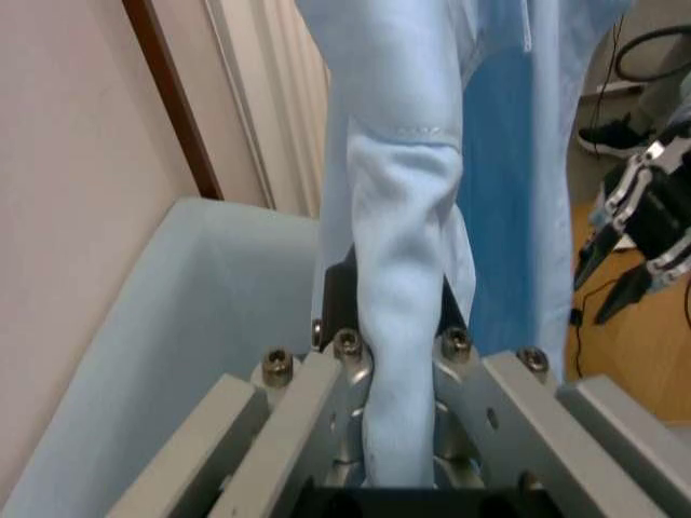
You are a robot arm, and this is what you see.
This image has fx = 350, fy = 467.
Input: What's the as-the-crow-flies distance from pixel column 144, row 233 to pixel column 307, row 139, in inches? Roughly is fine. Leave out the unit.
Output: 23
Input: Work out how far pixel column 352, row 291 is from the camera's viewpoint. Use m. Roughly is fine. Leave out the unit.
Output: 0.11
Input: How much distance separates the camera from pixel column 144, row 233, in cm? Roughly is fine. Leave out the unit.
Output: 69
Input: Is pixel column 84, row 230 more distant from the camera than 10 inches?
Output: yes
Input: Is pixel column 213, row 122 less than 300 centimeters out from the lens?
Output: yes
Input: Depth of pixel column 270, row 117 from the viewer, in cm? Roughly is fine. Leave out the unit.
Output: 113
